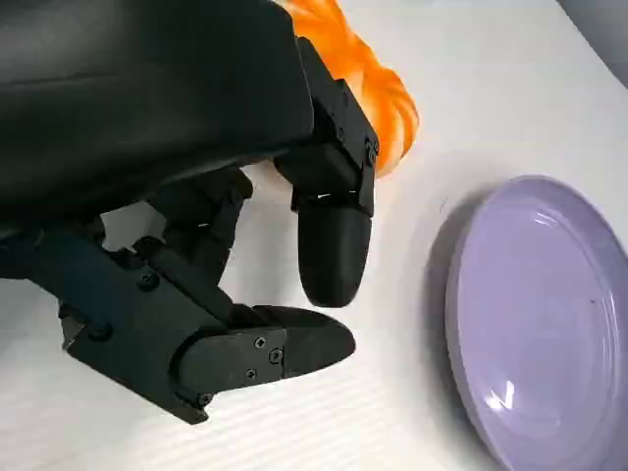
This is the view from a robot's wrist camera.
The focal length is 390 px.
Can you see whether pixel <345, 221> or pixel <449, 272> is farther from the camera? Pixel <449, 272> is deeper.
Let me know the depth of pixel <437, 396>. The depth is 21.4 centimetres.
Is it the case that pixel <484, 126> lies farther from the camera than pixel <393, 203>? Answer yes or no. yes
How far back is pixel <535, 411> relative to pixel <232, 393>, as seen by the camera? By about 7.1 centimetres.
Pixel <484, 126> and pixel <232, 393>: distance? Approximately 23.8 centimetres.
